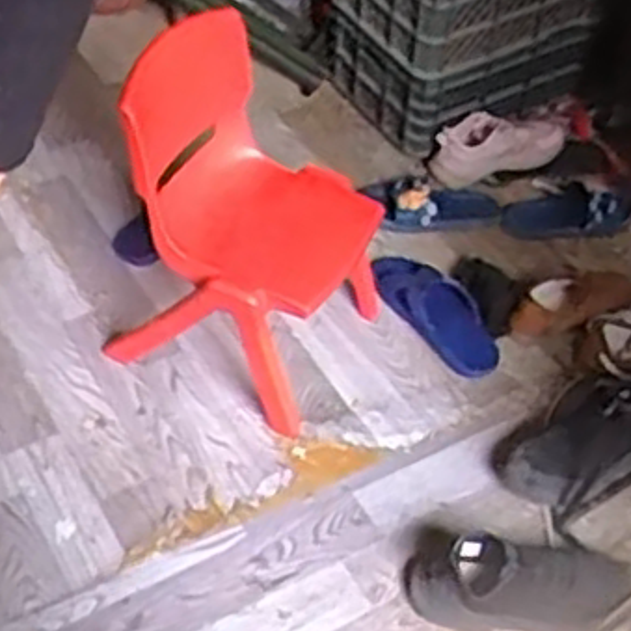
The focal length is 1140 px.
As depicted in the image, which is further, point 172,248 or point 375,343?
point 375,343

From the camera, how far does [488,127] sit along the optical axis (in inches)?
80.92

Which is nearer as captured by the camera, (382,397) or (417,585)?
(417,585)

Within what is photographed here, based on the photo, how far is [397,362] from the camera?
179.0 cm

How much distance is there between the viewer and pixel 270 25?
2.267 meters

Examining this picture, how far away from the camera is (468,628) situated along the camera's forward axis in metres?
1.494

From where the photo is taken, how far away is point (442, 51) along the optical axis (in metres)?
2.007

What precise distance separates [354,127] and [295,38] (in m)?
0.246

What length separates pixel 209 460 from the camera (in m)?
1.649

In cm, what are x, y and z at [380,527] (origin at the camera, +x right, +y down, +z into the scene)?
(9.0, 29.3, 157.7)

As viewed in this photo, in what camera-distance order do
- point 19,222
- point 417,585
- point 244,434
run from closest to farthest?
point 417,585 < point 244,434 < point 19,222

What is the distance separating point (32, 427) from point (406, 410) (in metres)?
0.563

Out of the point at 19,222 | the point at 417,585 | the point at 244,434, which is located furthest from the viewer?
the point at 19,222

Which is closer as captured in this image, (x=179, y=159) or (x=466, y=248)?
(x=179, y=159)

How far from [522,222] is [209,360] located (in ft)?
2.018

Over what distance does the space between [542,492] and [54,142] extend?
1.077 m

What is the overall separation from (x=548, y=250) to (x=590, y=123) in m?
0.382

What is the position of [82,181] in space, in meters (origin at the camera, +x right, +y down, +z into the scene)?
(-0.413, -0.238, 2.020)

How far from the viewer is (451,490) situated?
1.642 m

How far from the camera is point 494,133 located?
204.8 centimetres

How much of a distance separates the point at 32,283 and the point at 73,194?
249 mm

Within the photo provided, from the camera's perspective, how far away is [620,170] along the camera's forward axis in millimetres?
2051

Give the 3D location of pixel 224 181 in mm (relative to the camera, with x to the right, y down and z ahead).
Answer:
(-131, -192, 1634)
